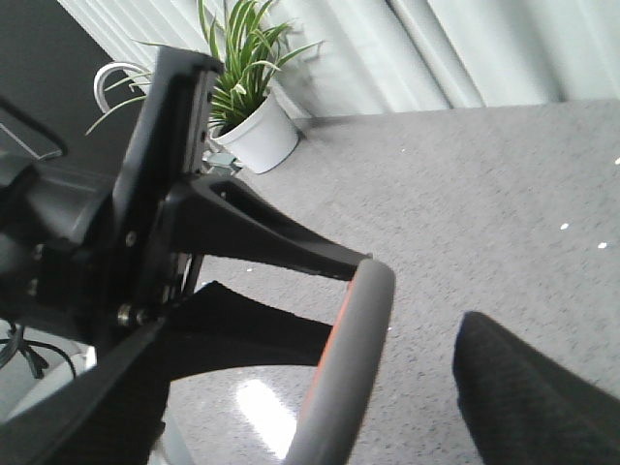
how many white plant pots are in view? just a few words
One white pot
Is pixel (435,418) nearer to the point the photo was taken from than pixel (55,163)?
No
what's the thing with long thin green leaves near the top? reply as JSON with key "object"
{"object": "potted plant"}
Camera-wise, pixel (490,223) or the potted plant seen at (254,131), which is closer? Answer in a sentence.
It looks like pixel (490,223) is nearer.
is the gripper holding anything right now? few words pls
Nothing that I can see
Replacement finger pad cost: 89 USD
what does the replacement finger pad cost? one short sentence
The replacement finger pad costs 89 USD.
